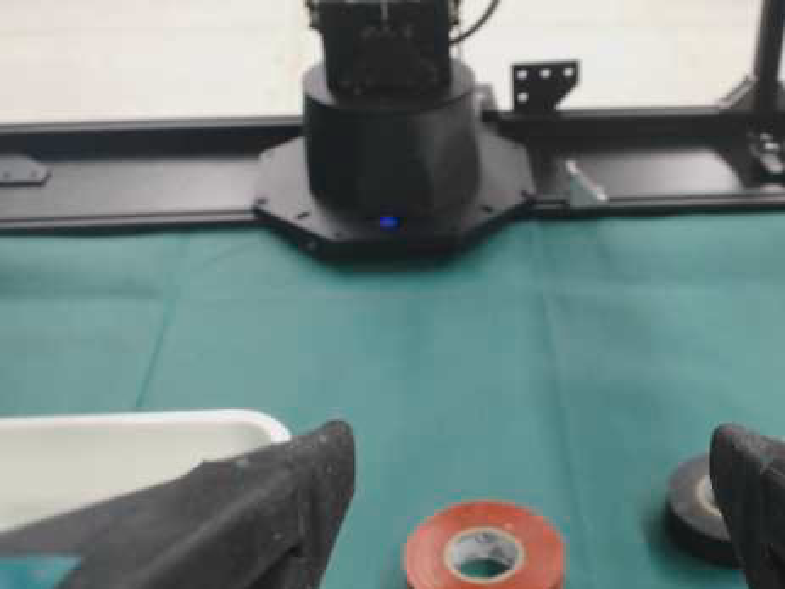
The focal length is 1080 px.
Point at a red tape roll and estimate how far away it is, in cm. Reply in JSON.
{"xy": [484, 564], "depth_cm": 52.9}
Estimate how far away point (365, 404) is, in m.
0.622
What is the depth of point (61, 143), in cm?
89.0
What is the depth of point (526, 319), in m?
0.697
